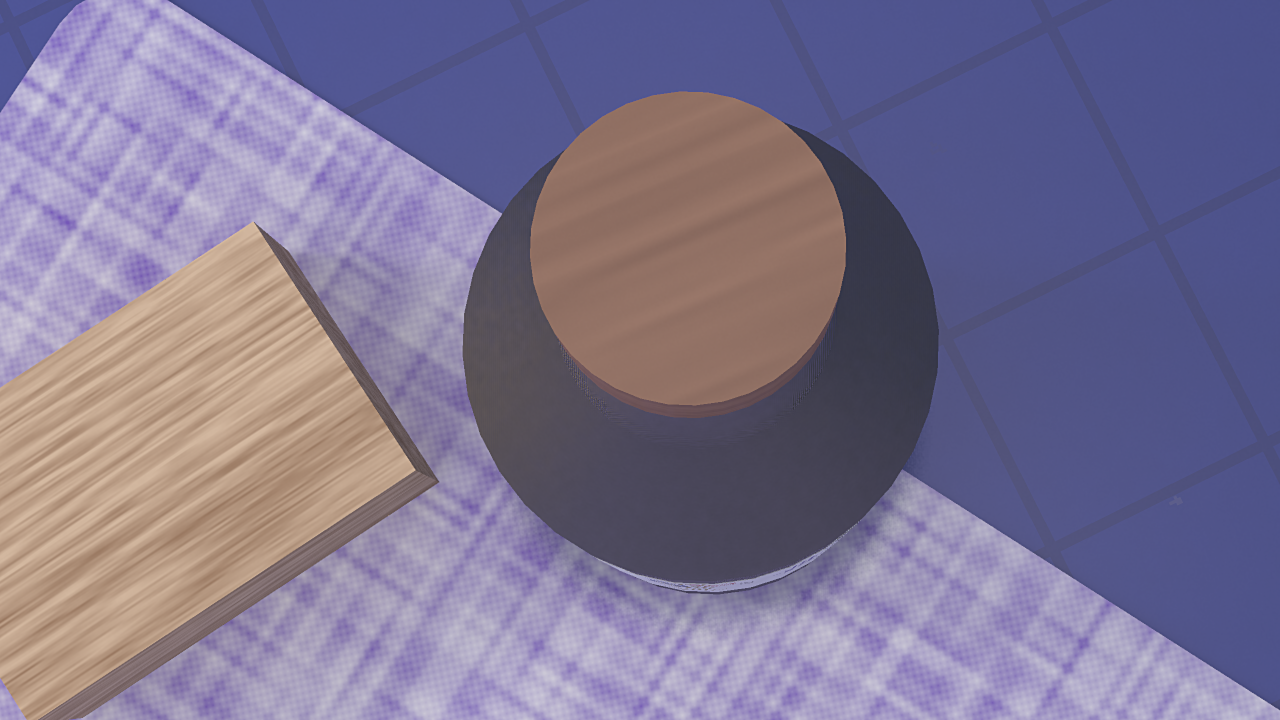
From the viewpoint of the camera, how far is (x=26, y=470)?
47.7cm

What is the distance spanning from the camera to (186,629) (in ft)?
1.589

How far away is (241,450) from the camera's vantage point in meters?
0.476

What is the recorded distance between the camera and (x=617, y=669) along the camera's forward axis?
20.05 inches

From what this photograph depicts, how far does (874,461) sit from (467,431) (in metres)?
0.161

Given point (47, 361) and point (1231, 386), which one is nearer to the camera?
point (47, 361)

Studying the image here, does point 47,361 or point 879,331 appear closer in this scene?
point 879,331

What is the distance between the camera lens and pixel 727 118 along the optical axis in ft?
0.931

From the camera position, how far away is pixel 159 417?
1.565ft

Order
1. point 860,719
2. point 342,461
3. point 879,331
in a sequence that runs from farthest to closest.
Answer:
1. point 860,719
2. point 342,461
3. point 879,331

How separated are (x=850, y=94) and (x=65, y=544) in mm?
155

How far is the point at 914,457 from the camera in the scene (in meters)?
0.512

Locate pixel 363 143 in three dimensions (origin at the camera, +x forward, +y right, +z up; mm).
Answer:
(519, -48, 38)

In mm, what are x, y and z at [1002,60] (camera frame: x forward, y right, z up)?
(518, 63, 52)

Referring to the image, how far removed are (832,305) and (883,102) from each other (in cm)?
24.1

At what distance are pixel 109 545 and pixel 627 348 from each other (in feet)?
0.699

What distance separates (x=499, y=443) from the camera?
1.213 ft

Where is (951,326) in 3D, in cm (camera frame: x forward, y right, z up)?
(51.4, 5.4, 0.6)

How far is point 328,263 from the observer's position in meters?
0.517

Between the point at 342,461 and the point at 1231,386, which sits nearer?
the point at 342,461

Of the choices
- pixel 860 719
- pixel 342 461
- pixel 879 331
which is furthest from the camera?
pixel 860 719

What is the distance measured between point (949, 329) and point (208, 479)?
0.130 metres

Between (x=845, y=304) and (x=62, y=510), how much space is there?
0.598 feet
